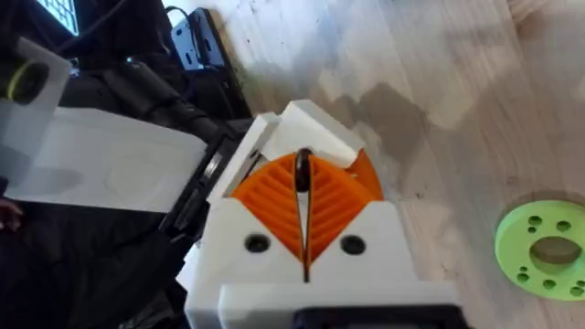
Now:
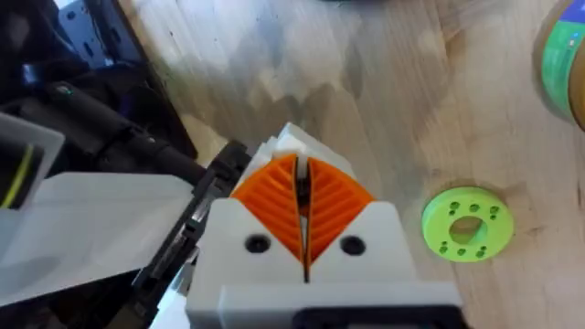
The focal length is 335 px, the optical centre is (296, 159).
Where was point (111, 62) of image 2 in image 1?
[202, 66]
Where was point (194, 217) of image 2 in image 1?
[206, 171]
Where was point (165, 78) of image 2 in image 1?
[242, 80]
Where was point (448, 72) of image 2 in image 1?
[521, 59]
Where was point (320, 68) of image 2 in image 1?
[376, 64]
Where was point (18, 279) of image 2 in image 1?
[57, 184]
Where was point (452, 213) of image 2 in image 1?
[531, 230]
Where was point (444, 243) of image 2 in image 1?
[524, 269]
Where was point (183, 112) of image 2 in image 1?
[255, 111]
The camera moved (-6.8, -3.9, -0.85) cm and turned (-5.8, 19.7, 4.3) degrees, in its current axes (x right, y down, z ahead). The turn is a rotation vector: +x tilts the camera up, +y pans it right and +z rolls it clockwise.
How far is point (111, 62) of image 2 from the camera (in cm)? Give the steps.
Match in image 1: (202, 66)
Lens distortion: small
With the camera's turn undone = (202, 66) rotated by (5.8, -19.7, -4.3) degrees = (41, 20)
Shift in x = 41 - 111 = -70 px
Pixels from centre = 41 - 296 = -255 px
Depth = (focal length * move right - pixels from centre * move ahead) / shift = (335 * (-6.8) - (-255) * (-0.85)) / (-70) = (-2278 - 216.75) / (-70) = -2494.75 / (-70) = 35.6 cm
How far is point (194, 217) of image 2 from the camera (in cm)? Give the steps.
Match in image 1: (206, 171)
Lens distortion: small
With the camera's turn undone = (206, 171) rotated by (5.8, -19.7, -4.3) degrees = (64, 149)
Shift in x = 64 - 194 = -130 px
Pixels from centre = 64 - 296 = -232 px
Depth = (focal length * move right - pixels from centre * move ahead) / shift = (335 * (-6.8) - (-232) * (-0.85)) / (-130) = (-2278 - 197.2) / (-130) = -2475.2 / (-130) = 19.0 cm
